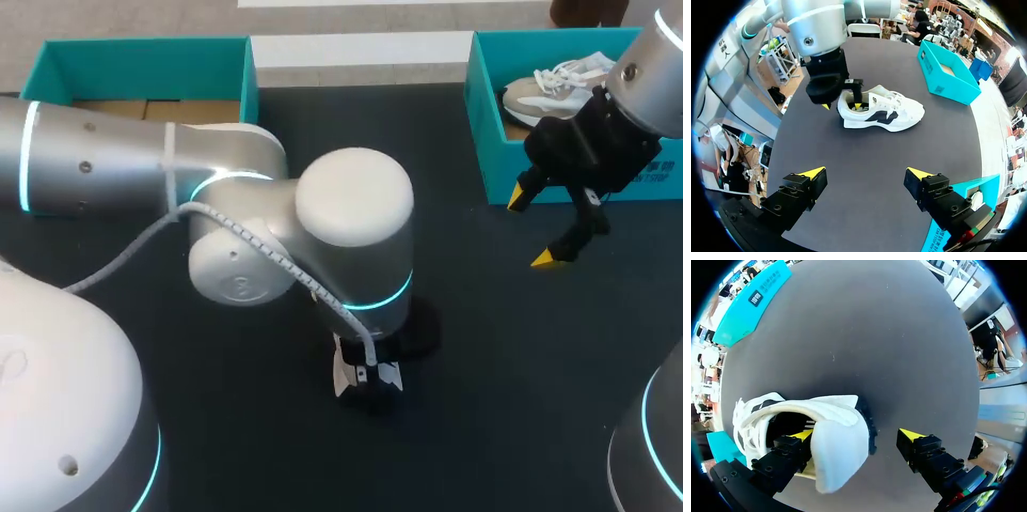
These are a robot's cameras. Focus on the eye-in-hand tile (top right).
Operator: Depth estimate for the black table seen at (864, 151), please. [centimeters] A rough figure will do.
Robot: 34 cm
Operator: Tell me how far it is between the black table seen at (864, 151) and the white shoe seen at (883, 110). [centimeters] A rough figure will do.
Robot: 14 cm
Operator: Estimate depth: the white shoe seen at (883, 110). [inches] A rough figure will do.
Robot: 12 in
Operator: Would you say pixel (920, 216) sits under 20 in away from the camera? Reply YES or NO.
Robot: YES
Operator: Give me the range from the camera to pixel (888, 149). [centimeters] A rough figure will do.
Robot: 34 cm
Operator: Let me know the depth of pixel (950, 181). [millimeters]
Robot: 290 mm
